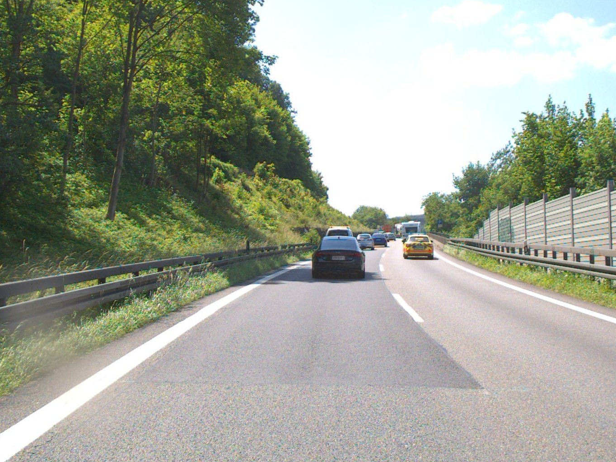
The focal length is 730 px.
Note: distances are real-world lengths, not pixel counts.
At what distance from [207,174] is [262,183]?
18854mm

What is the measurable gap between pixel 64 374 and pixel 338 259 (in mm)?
16695

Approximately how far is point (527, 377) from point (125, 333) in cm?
590

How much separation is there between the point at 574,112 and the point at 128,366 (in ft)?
107

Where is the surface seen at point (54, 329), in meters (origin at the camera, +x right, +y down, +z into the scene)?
(-3.34, 1.24, 9.67)

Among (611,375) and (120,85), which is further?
(120,85)

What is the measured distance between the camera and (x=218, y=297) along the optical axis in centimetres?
1740

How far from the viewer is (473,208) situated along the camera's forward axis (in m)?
75.5

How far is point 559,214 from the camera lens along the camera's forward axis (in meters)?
29.0

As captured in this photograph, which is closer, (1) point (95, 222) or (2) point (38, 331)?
(2) point (38, 331)

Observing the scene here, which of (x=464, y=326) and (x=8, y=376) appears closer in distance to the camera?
(x=8, y=376)

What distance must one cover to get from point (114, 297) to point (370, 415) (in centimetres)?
714

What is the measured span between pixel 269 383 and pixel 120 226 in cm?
2748

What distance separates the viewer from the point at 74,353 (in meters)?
8.76

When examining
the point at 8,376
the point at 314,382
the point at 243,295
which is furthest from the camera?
the point at 243,295

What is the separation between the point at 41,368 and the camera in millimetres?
7702

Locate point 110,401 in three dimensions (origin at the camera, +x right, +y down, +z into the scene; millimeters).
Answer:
(-1812, 1487, 6706)

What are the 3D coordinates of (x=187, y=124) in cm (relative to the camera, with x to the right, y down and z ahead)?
(-709, -597, 4294)

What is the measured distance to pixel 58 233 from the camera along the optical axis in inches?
1115

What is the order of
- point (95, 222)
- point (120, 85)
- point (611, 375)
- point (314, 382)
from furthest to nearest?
point (120, 85)
point (95, 222)
point (611, 375)
point (314, 382)

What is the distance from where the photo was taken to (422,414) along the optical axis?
20.6 feet

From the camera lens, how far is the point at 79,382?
7.36 m

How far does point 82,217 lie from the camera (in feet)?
107
